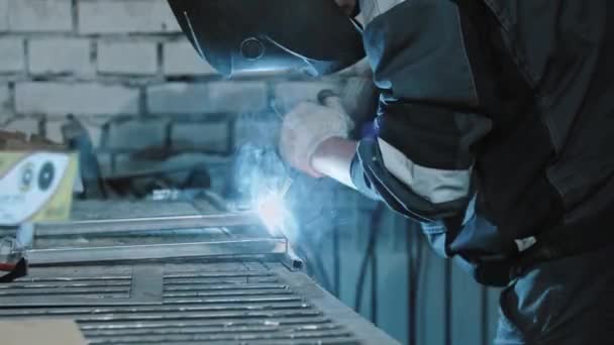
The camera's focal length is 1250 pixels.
Measure the brick at (75, 99) for me, longest side.

About 0.26 metres.

What's the depth of the protective glove in this frame?

Looks like 2.09 metres.

Would a 0.09 metres slot accommodate the protective glove widthwise? Reply YES or NO.

NO

For this image, determine the depth of the brick at (75, 99).

2.62 metres from the camera.

